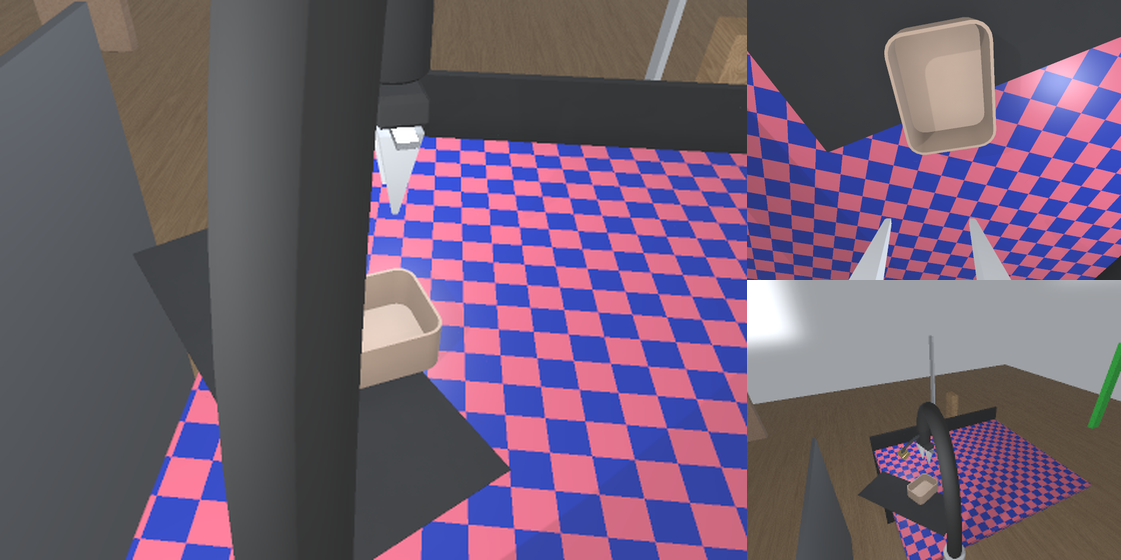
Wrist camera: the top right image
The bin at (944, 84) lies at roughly 0.32 metres from the camera.
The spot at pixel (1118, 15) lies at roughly 0.28 metres from the camera.
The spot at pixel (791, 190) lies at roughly 0.41 metres from the camera.
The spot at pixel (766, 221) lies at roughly 0.45 metres from the camera.
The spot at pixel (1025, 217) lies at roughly 0.46 metres from the camera.
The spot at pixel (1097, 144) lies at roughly 0.37 metres from the camera.
